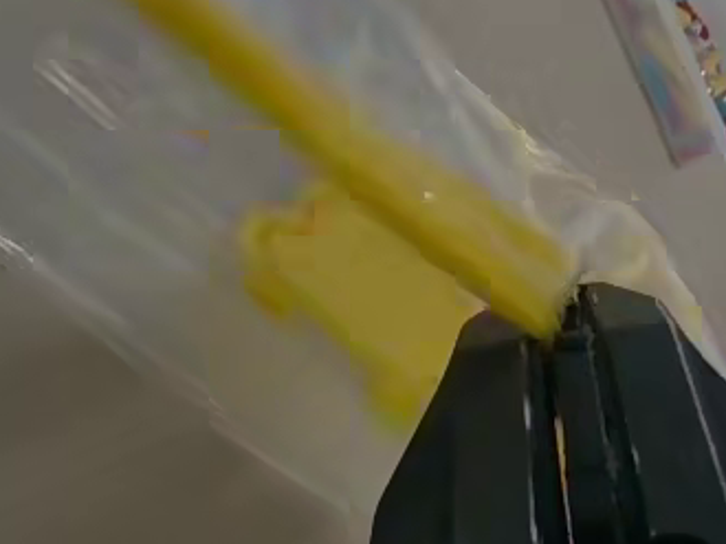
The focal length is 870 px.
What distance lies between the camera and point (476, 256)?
0.281 feet

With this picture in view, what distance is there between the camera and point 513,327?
8.4 cm

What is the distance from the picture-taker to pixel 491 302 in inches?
3.40

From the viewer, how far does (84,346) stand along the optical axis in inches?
5.47

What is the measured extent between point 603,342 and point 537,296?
0.01 m

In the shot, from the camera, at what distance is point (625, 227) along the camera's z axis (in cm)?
11.2

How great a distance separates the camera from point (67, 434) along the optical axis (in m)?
0.14

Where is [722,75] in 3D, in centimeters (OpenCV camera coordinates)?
(14.1, -7.7, 32.2)

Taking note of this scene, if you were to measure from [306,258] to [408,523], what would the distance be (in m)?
0.05

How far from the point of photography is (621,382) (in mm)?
71

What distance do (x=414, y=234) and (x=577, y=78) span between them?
0.707ft

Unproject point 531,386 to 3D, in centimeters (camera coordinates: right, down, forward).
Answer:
(1.5, 1.0, 7.5)

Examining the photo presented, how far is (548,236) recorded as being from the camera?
0.09 meters

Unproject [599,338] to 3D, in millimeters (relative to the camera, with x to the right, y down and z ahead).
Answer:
(22, 6, 78)

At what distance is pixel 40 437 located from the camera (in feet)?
0.43
